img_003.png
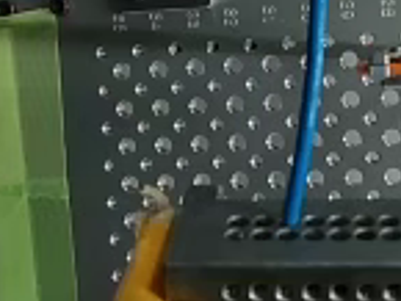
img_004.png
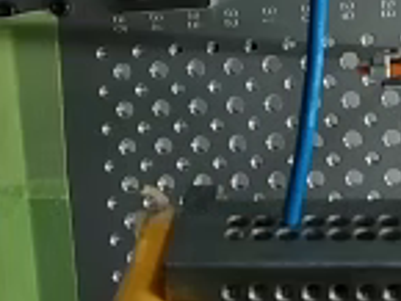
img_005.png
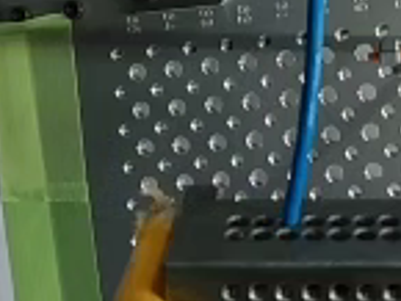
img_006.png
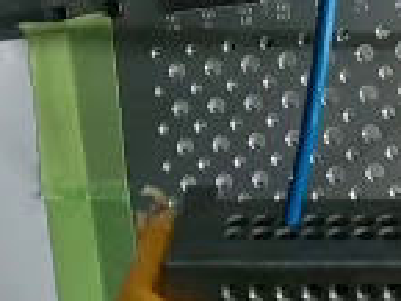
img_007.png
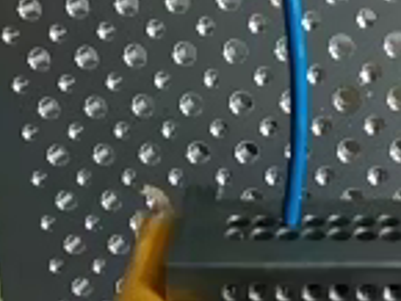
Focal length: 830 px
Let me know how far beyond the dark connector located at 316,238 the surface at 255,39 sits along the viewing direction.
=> 18.5 centimetres more distance.
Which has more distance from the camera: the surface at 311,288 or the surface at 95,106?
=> The surface at 95,106.
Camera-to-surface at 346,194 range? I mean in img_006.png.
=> Looks like 41.6 centimetres.
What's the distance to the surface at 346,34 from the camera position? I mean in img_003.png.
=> The surface at 346,34 sits about 40.8 centimetres away.
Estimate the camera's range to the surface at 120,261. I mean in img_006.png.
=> Approximately 46.5 centimetres.
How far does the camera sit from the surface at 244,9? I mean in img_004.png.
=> It's about 42.1 centimetres away.
